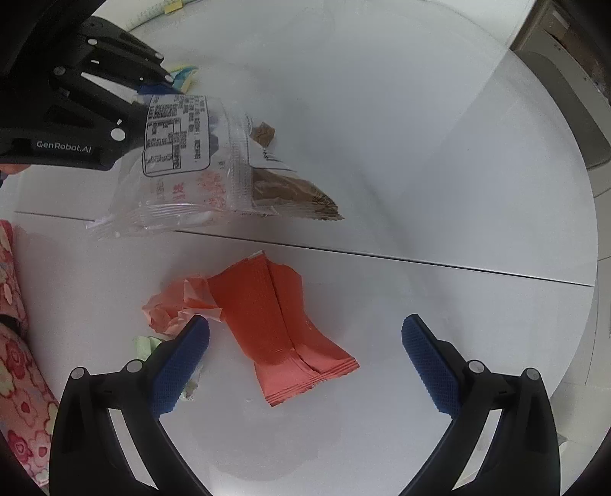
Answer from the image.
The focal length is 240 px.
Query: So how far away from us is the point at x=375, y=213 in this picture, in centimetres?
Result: 14.5 cm
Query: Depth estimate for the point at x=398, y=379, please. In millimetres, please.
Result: 122 mm
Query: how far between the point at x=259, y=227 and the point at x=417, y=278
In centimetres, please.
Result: 10.4 cm
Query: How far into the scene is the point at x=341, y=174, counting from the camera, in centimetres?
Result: 15.1 cm
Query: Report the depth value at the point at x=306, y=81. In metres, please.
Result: 0.175 m
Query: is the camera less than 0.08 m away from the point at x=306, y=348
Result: no
